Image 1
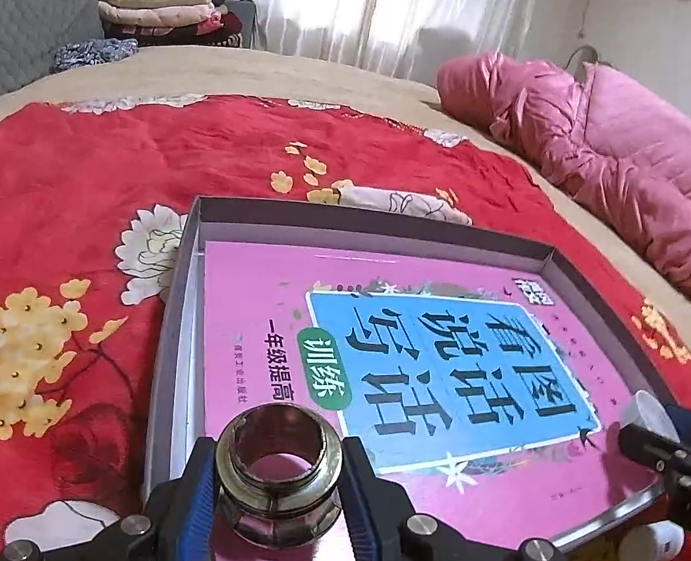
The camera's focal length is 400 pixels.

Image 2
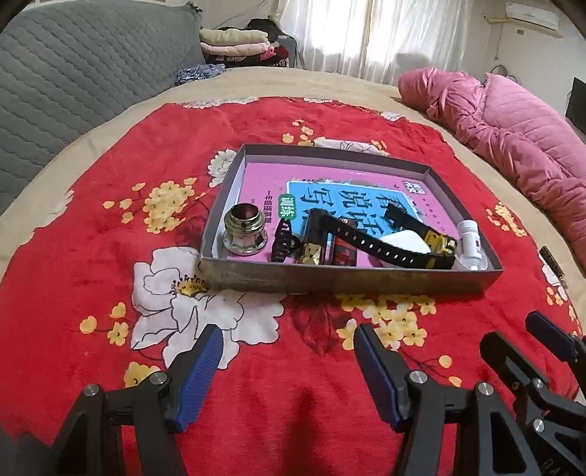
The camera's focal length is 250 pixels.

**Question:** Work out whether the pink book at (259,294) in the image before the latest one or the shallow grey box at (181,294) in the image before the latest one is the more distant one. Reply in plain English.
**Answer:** The pink book is more distant.

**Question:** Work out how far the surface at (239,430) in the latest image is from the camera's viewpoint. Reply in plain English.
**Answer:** Around 116 mm.

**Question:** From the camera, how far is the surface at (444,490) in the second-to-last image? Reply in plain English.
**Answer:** Looks like 143 mm.

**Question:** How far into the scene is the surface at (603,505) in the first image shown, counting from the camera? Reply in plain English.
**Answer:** 152 mm.

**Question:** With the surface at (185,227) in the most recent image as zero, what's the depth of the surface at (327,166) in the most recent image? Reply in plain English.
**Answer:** That's about 116 mm.

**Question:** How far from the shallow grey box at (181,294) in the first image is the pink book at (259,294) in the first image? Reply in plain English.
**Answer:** I get 52 mm.

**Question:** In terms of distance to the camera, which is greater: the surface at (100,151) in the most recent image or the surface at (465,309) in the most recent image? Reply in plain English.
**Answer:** I'd go with the surface at (100,151) in the most recent image.

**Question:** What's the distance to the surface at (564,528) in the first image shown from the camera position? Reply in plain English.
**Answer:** Looks like 138 mm.

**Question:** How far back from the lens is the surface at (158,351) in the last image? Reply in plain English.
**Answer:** 144 mm or so.

